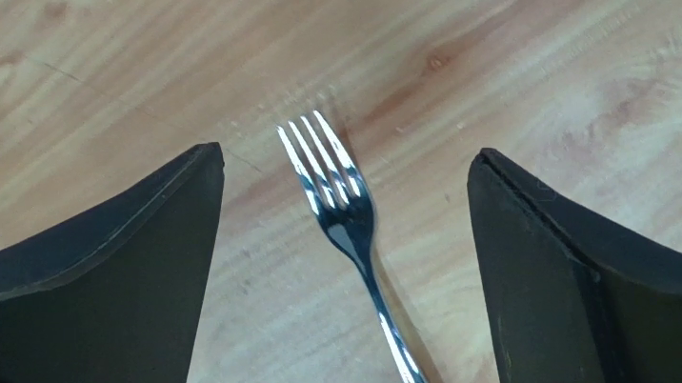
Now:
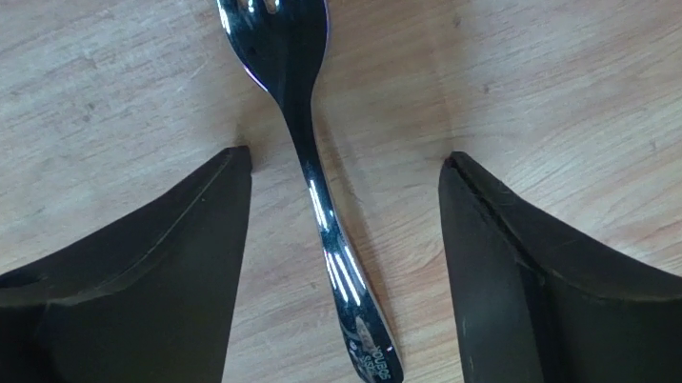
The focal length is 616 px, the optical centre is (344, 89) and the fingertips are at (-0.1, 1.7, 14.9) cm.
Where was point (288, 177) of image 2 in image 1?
[368, 317]
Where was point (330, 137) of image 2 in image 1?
[389, 283]
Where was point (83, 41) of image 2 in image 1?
[242, 241]
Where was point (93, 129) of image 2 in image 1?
[249, 297]
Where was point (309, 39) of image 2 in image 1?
[365, 219]
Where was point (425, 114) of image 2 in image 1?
[444, 259]
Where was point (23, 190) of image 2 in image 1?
[208, 347]
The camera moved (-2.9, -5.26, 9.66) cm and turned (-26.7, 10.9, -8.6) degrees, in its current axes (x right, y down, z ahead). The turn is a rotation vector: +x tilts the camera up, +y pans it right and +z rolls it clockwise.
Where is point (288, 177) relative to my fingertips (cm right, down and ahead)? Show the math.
Match in image 1: (368, 317)
Lens distortion: small
Corrected for the turn = (368, 317) rotated by (26.7, -10.9, 8.6) degrees = (239, 13)
Disparity in y = 13 − 177 = -164 px
Pixels from centre = 13 − 89 = -76 px
Depth = (focal length × move down − pixels from centre × move ahead) / disparity = (616 × (-5.26) − (-76) × 9.66) / (-164) = (-3240.16 − (-734.16)) / (-164) = -2506 / (-164) = 15.3 cm
Right of the camera = (x − centre x) × depth / focal length = (288 − 344) × 15.3 / 616 = -1.4 cm
Down from the camera = (y − centre y) × depth / focal length = (177 − 89) × 15.3 / 616 = 2.2 cm
Offset = (right, down, depth) − fingertips = (-1.4, 2.2, 15.3) − (-0.1, 1.7, 14.9) = (-1.3, 0.5, 0.4) cm
Would the fingertips close on that exact spot? yes
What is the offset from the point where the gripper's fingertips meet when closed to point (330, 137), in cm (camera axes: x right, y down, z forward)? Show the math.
Match in image 1: (389, 283)
Lens distortion: small
Corrected for the turn = (389, 283) rotated by (26.7, -10.9, 8.6) degrees = (263, -15)
Disparity in y = -15 − 137 = -152 px
Pixels from centre = -15 − 89 = -104 px
Depth = (focal length × move down − pixels from centre × move ahead) / disparity = (616 × (-5.26) − (-104) × 9.66) / (-152) = (-3240.16 − (-1004.64)) / (-152) = -2235.52 / (-152) = 14.7 cm
Right of the camera = (x − centre x) × depth / focal length = (330 − 344) × 14.7 / 616 = -0.3 cm
Down from the camera = (y − centre y) × depth / focal length = (137 − 89) × 14.7 / 616 = 1.1 cm
Offset = (right, down, depth) − fingertips = (-0.3, 1.1, 14.7) − (-0.1, 1.7, 14.9) = (-0.2, -0.6, -0.2) cm
Would the fingertips close on that exact spot? yes
